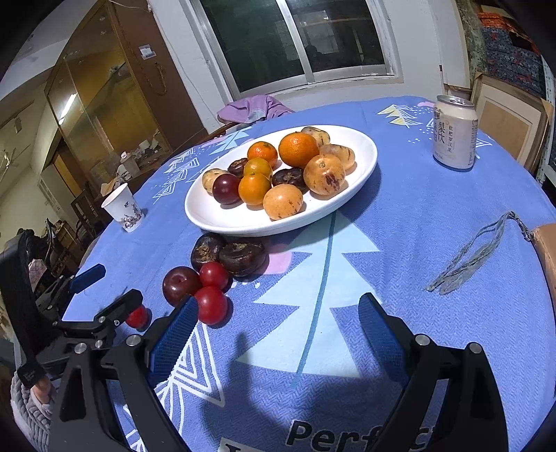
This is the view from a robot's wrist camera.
The real-world distance between the paper cup at column 123, row 207 and the point at column 246, row 65 is approximately 137.6 cm.
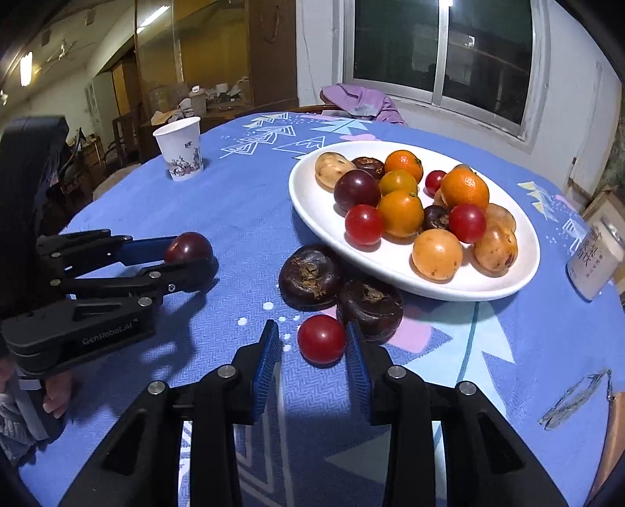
The real-world distance between the red cherry tomato at column 321, row 339 and the point at column 235, row 96 is approximately 156.9 cm.
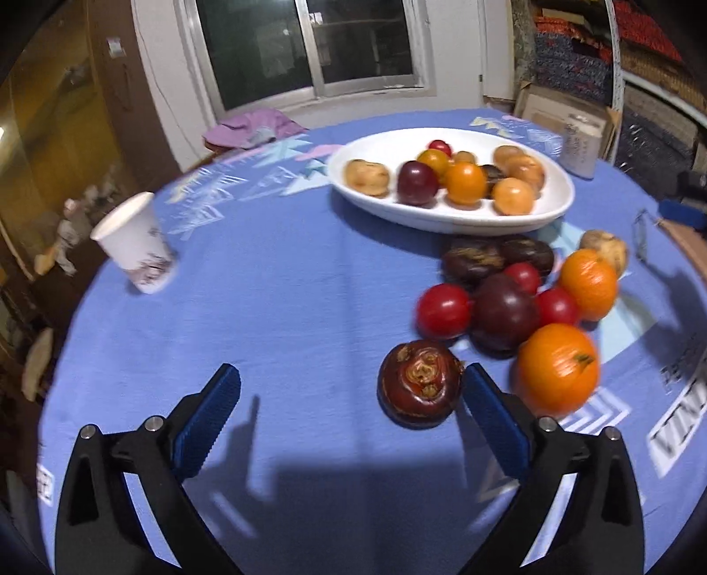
The real-world distance between the point at column 246, row 480 and the blue tablecloth at column 265, row 310 is approximately 11.1 cm.
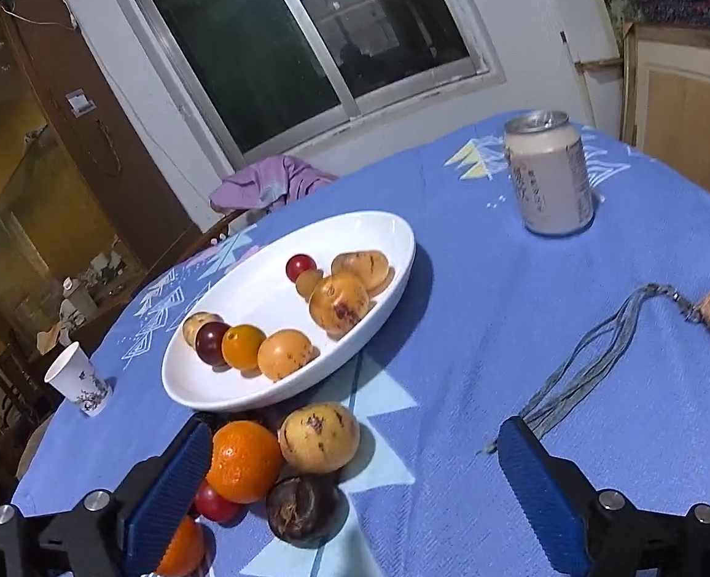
The real-world distance between the pale speckled fruit at column 319, row 437 and the point at column 371, row 88 is approximately 144.3 cm.
